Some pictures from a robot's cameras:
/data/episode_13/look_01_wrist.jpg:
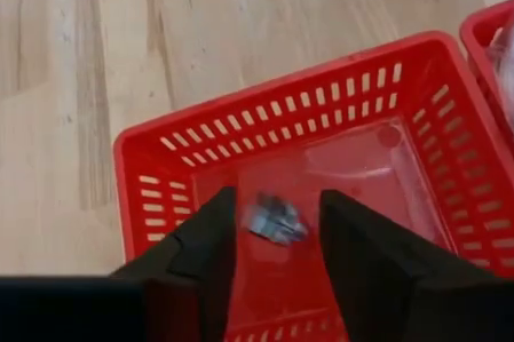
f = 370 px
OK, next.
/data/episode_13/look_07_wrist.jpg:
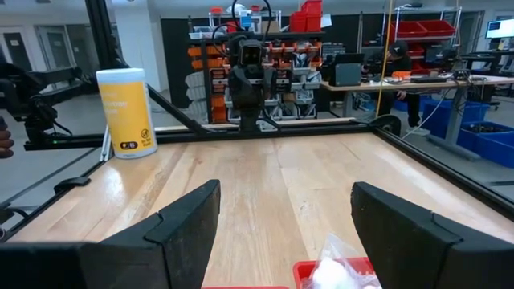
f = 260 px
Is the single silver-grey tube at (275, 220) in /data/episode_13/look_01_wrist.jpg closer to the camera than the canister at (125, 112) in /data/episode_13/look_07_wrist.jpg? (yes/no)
yes

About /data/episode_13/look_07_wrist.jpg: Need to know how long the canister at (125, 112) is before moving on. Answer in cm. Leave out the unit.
18.7

